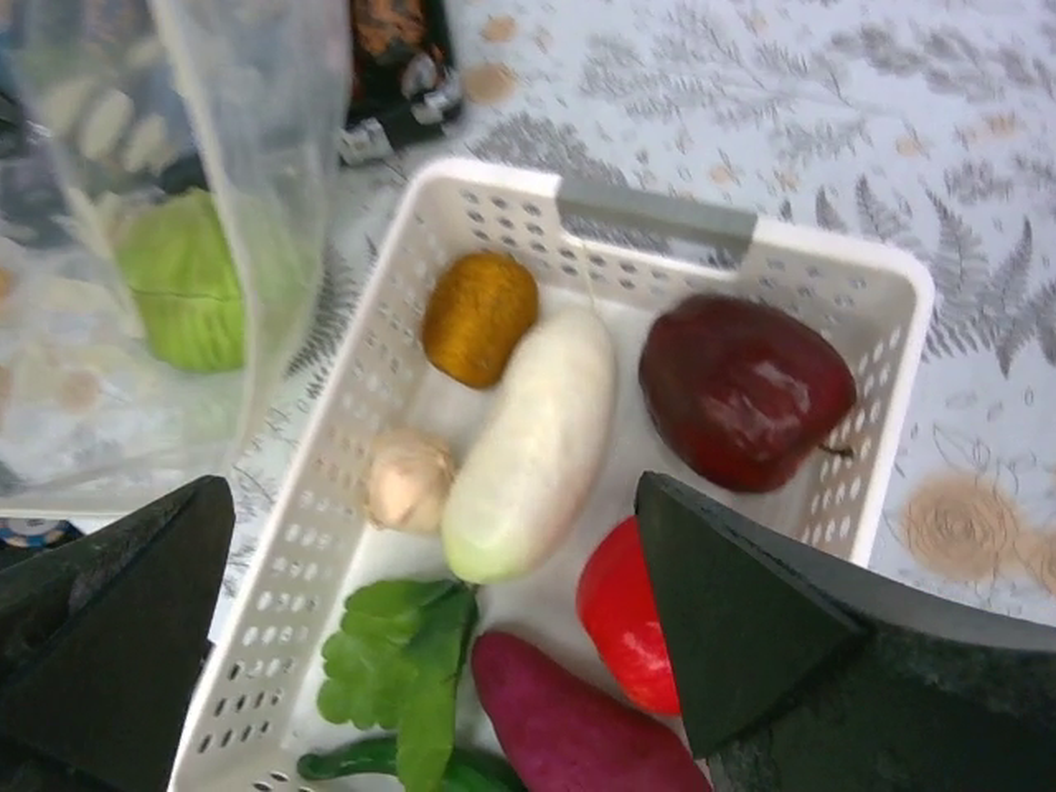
To line the garlic bulb up vertically with the purple sweet potato in the picture, must the garlic bulb slide to the left? Format: JSON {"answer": "no"}
Suppose the garlic bulb gets carried past the purple sweet potato to its far side. Would it go right or left across the image? Format: JSON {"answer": "right"}
For the shortest reach from an image edge to the white basket at <848, 284>, should the arm enter from the right or left edge? Format: JSON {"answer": "right"}
Would the white basket at <848, 284> get closer to the centre if the camera's view shifted left? Format: JSON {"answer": "no"}
